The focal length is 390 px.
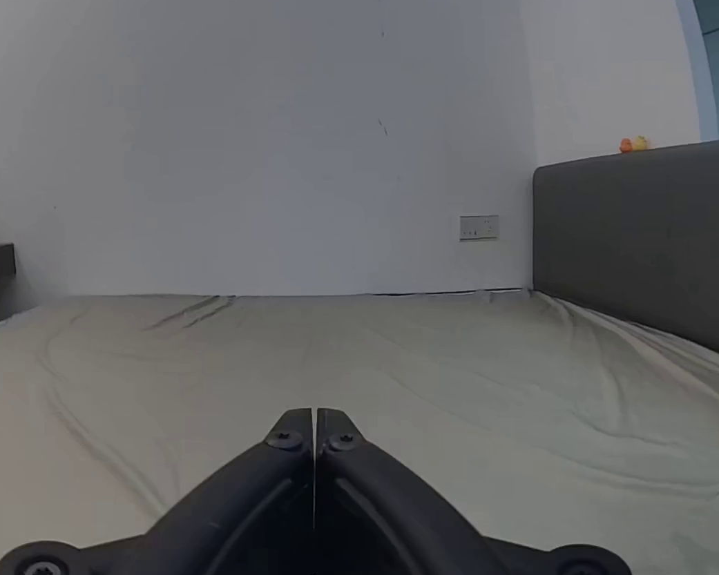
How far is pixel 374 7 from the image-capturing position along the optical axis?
1.299m

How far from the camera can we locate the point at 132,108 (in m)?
1.233

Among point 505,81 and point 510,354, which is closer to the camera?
point 510,354

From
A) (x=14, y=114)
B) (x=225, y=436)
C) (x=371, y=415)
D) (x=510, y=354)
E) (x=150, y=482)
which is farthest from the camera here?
(x=14, y=114)

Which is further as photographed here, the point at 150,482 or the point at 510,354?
the point at 510,354

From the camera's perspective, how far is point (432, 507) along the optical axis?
0.069 meters

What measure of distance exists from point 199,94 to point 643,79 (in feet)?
5.018

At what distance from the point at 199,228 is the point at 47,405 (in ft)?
3.096

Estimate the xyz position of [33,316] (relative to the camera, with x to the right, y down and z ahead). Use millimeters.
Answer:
(-1095, 134, 1027)

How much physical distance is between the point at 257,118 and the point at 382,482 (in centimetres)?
146.7

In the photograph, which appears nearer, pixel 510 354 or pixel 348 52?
pixel 510 354

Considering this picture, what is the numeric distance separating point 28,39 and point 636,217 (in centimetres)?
242.1

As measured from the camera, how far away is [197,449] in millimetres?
517

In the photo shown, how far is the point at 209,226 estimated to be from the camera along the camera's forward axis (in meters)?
1.381

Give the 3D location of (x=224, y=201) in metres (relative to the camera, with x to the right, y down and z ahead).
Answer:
(-0.500, -0.314, 1.372)

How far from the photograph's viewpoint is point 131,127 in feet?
4.099

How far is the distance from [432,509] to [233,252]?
1442 mm

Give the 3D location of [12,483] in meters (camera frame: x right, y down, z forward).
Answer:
(-0.446, 0.285, 0.344)

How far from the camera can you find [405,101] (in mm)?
1398

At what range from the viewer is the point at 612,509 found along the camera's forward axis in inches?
14.38

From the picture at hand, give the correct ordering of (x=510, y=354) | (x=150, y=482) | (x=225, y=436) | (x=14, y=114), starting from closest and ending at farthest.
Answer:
1. (x=150, y=482)
2. (x=225, y=436)
3. (x=510, y=354)
4. (x=14, y=114)

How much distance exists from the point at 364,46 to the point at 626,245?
3.835ft

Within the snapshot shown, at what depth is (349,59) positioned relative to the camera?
52.49 inches
